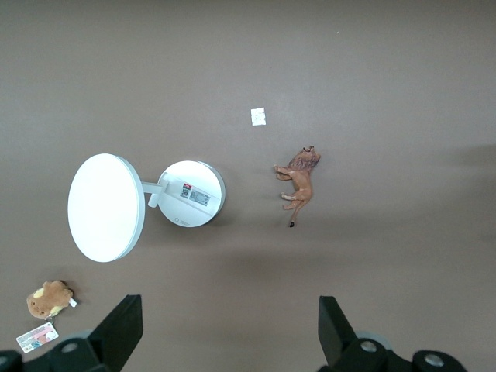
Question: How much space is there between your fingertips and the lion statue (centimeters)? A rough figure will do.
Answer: 38 cm.

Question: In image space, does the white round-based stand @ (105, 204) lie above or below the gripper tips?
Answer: Above.

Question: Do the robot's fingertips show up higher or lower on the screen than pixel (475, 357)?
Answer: Higher.

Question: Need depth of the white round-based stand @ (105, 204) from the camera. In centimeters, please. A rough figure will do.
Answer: 32 cm.

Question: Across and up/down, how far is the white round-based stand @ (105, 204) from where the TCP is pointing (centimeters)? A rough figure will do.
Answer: Left: 14 cm, up: 3 cm.

